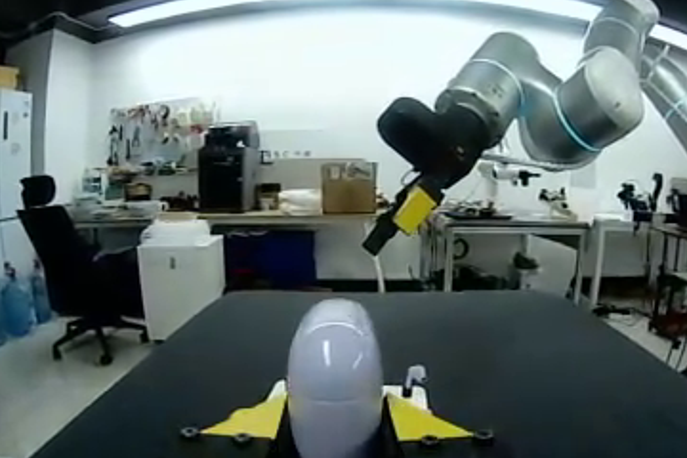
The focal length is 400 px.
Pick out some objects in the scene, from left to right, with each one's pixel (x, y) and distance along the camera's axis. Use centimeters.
1. blue water bottle: [16, 300]; 211.8 cm
2. white locker: [18, 249]; 251.0 cm
3. blue water bottle: [39, 289]; 241.5 cm
4. black office chair: [92, 287]; 194.3 cm
5. white cabinet: [178, 283]; 220.1 cm
6. black coffee machine: [229, 153]; 269.7 cm
7. cardboard box: [350, 186]; 256.5 cm

